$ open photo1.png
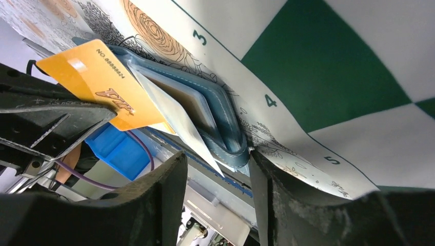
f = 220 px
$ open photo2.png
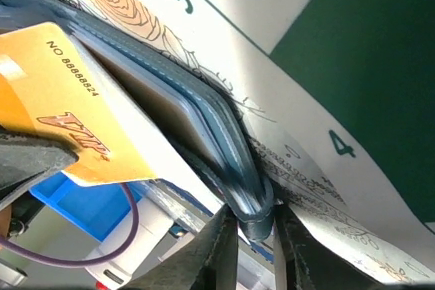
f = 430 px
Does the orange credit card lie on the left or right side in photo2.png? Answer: Left.
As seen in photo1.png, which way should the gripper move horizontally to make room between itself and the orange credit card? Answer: Right.
